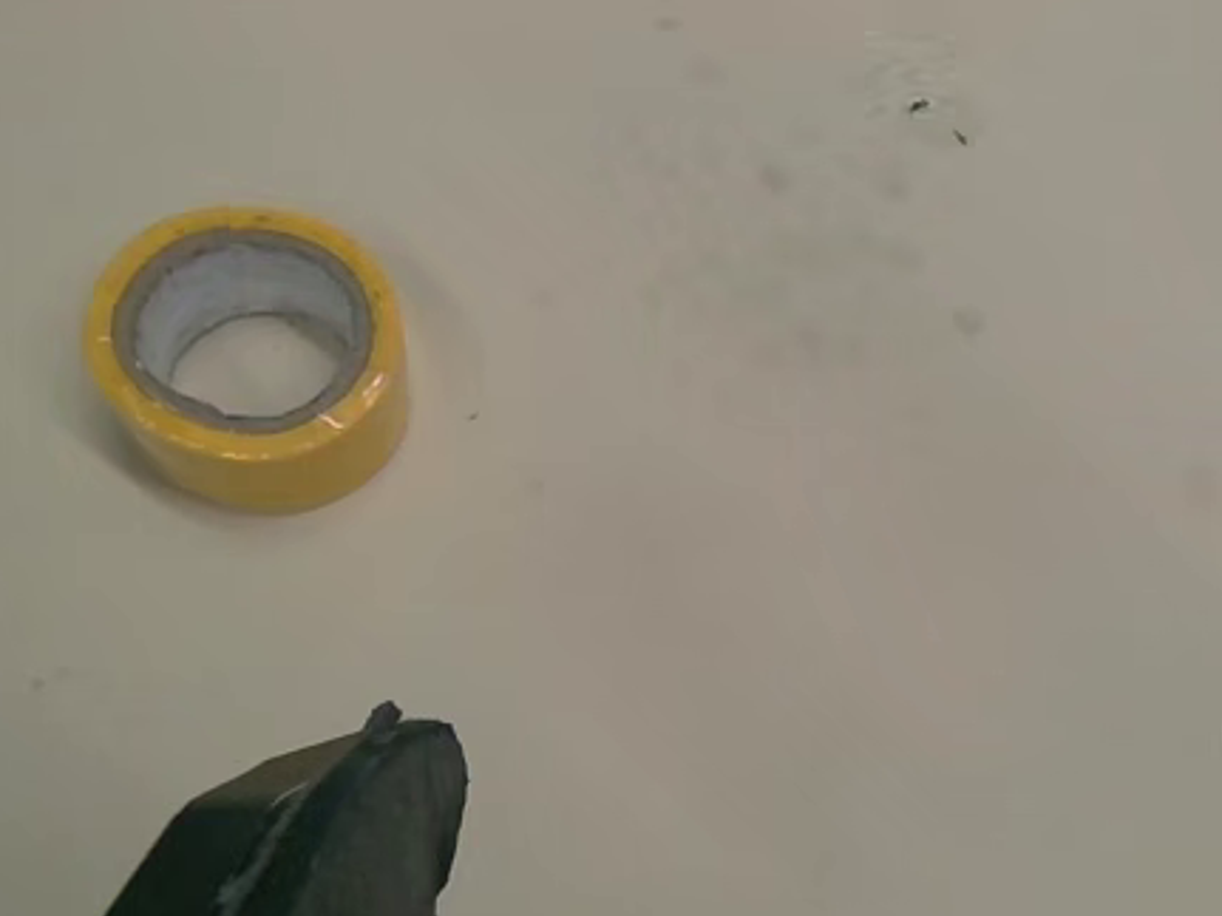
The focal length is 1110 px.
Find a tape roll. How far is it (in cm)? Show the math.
Pixel: (202, 267)
Endpoints: (246, 211), (246, 509)
Span in the image = 509 − 211 = 298 px
Real span ≈ 4.9 cm
Distance = focal length × real span ÷ span in the image = 1110 × 4.9 ÷ 298 = 18.3 cm
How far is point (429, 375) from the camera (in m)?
0.20
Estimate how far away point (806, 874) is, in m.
0.17
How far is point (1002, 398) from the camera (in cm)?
22.7
